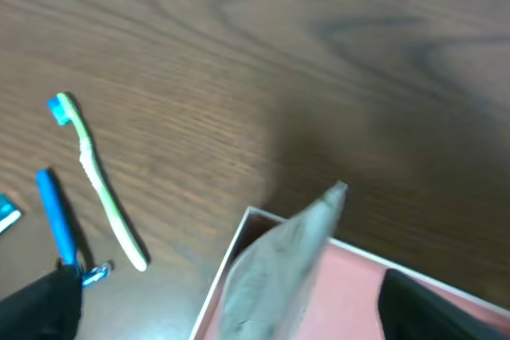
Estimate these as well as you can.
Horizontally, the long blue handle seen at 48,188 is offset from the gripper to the left.
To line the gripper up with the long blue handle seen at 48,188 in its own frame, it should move 16.0 centimetres left and 6.8 centimetres down.
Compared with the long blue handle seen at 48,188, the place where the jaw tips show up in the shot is lower.
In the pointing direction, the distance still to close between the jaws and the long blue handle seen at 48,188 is 19.2 centimetres.
